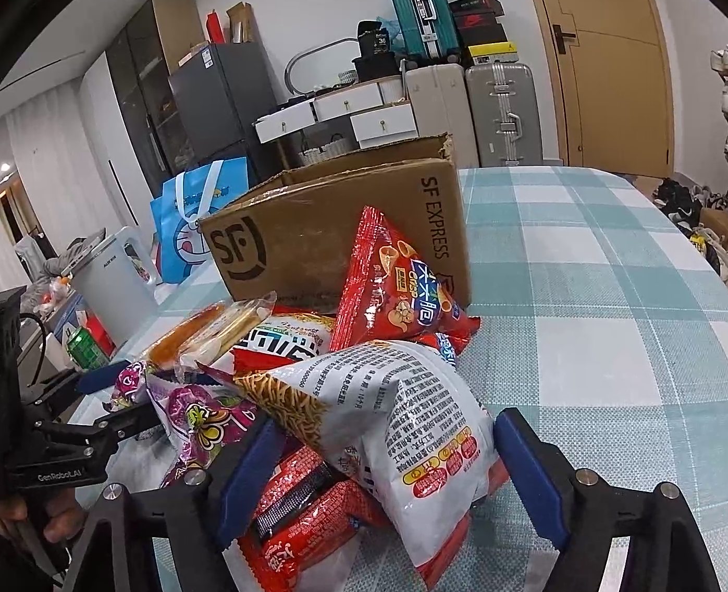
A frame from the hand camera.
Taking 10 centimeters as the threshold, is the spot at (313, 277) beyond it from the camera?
Yes
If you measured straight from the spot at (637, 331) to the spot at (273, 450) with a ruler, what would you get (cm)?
22.1
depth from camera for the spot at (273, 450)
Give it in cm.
9.7
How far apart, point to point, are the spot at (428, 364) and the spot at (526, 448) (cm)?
4.3
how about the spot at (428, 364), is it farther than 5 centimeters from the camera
Yes
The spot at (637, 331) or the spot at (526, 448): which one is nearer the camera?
spot at (526, 448)
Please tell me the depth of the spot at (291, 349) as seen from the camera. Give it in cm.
16.5
